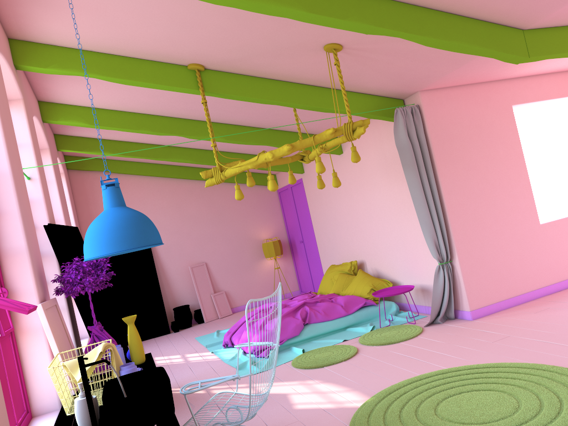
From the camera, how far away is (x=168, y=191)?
11.0 metres

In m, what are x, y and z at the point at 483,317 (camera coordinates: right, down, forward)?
(2.48, 1.23, 6.11)

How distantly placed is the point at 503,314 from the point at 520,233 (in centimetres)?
115

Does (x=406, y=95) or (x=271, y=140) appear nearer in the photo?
(x=406, y=95)

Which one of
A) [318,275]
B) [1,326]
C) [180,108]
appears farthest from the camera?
[318,275]

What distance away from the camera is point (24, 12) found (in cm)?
449

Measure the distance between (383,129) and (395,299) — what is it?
2.64 m

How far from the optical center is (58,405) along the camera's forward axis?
3.52 m

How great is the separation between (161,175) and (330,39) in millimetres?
6830

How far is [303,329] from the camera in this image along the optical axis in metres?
6.92

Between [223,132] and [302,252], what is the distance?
420 centimetres

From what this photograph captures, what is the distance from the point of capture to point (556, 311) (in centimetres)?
568

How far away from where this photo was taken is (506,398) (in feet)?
11.8

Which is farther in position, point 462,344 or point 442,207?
point 442,207

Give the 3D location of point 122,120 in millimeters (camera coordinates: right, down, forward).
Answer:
(-2379, -1442, 7238)

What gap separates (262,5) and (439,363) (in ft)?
11.9

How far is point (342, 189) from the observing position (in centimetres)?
865

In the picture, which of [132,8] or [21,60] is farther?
[21,60]

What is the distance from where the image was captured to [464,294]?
613 cm

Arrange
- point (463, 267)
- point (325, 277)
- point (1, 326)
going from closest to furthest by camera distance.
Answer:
point (1, 326), point (463, 267), point (325, 277)

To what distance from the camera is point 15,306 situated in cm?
295

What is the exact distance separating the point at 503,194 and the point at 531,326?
6.13 feet

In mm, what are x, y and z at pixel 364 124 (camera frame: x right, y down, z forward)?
(810, -945, 4936)
